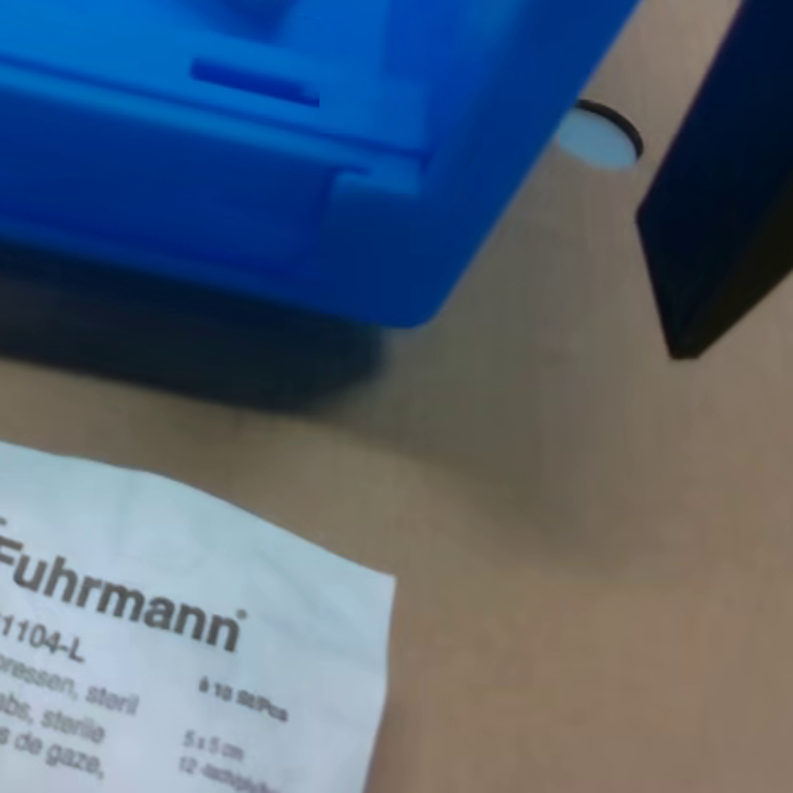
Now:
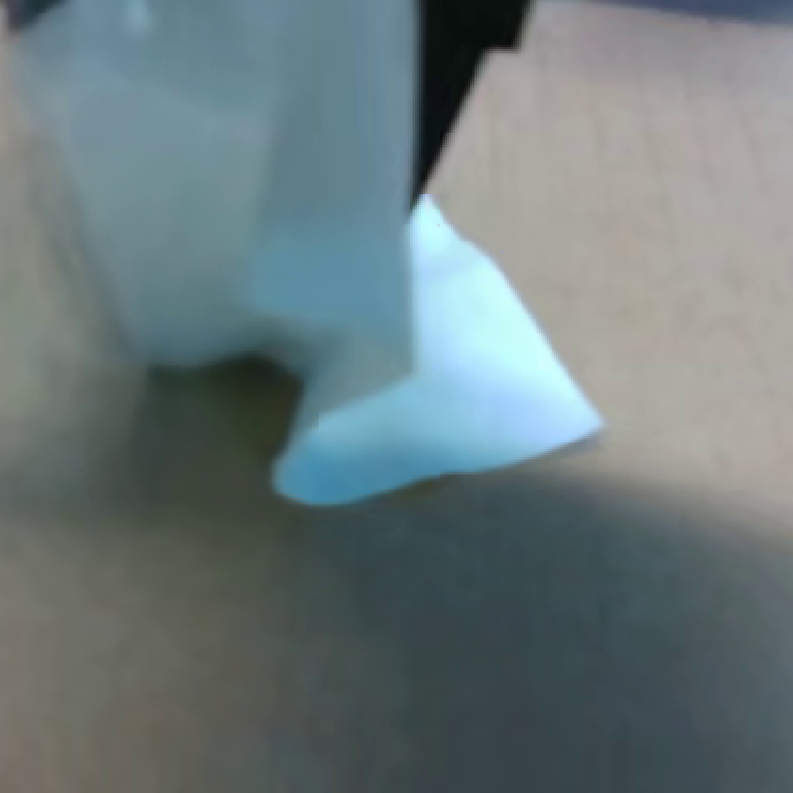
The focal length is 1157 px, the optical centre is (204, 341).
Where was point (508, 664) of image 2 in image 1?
out of view
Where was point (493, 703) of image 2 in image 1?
out of view
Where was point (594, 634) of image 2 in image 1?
out of view
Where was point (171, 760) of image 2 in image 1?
out of view
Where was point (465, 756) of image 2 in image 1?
out of view
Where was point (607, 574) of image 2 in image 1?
out of view
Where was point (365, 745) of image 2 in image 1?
out of view
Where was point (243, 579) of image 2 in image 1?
out of view
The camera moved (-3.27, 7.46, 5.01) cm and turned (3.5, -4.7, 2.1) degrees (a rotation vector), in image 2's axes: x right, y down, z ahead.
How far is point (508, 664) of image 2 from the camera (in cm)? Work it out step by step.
In image 1: out of view, so can't triangulate
Estimated depth ≈ 9.4 cm
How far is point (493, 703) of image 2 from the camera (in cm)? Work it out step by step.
In image 1: out of view, so can't triangulate
Estimated depth ≈ 9.2 cm
